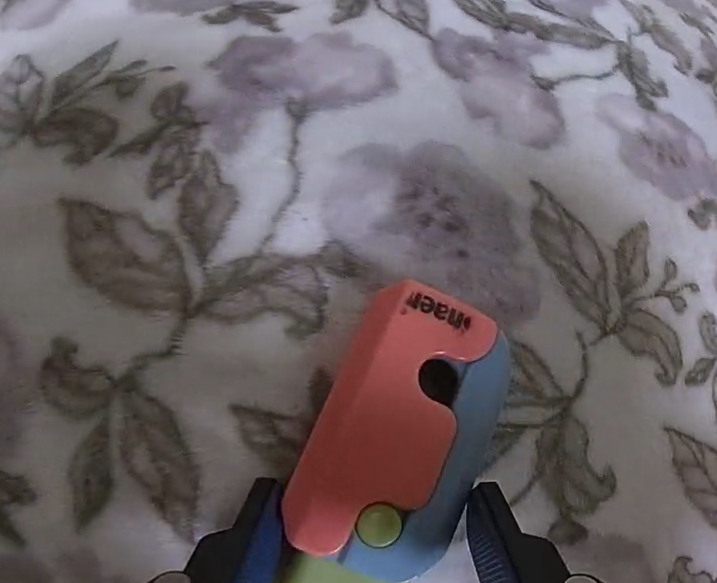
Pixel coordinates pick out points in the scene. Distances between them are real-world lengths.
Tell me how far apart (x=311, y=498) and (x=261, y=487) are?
1.6 cm

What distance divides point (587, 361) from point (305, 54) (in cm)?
14.3

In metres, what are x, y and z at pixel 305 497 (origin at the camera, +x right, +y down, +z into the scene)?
(-0.012, 0.044, 0.099)

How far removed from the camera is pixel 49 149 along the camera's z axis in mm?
139

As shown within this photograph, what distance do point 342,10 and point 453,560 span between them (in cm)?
19.9

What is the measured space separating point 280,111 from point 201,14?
0.065 m

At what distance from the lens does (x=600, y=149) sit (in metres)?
0.174

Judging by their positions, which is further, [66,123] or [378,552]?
[66,123]

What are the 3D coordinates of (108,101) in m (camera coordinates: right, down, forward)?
(-0.086, -0.069, 0.148)

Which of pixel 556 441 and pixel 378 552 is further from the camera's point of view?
pixel 556 441

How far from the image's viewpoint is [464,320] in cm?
11.7

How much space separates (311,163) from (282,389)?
0.228 feet

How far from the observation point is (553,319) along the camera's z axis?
0.145 m

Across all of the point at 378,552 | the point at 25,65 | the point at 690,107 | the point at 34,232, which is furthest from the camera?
the point at 690,107

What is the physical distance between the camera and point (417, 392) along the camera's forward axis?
0.358 ft

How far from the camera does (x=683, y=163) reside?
0.600 ft

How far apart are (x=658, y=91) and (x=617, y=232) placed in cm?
10.1

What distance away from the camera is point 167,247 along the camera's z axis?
5.24 inches

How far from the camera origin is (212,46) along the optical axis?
162mm

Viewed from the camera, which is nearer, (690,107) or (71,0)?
(71,0)

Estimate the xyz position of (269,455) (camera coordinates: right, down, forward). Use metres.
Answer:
(-0.023, 0.041, 0.119)

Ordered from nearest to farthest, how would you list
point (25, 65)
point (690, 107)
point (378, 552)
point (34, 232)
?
point (378, 552) < point (34, 232) < point (25, 65) < point (690, 107)

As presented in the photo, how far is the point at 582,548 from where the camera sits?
12.2 centimetres
